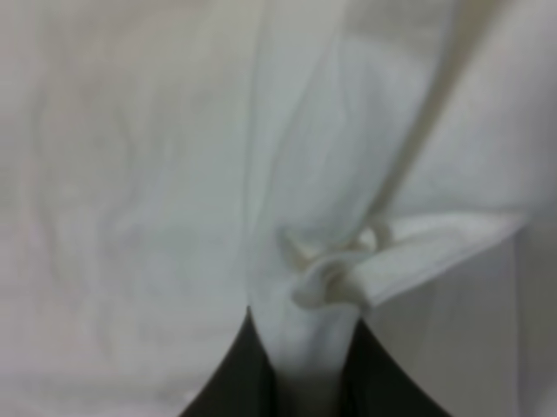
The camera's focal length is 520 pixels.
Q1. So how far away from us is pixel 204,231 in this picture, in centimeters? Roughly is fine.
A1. Approximately 16 centimetres.

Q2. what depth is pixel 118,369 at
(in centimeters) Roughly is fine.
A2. Approximately 17 centimetres.

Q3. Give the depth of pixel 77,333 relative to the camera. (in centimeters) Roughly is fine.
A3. Approximately 16 centimetres.

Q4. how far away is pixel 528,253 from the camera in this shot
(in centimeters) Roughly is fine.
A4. Approximately 16 centimetres.

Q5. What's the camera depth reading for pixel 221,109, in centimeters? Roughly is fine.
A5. Approximately 15 centimetres.

